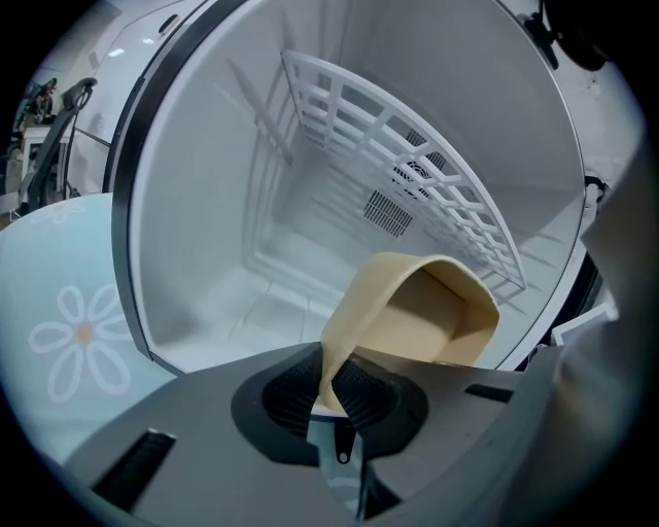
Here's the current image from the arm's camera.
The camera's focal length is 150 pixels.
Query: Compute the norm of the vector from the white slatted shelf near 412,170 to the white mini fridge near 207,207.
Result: 16.8 cm
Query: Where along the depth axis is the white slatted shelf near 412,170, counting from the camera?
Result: 12.0 cm
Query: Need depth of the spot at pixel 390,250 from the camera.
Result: 26.9 cm
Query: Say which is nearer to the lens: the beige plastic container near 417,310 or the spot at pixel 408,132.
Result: the beige plastic container near 417,310
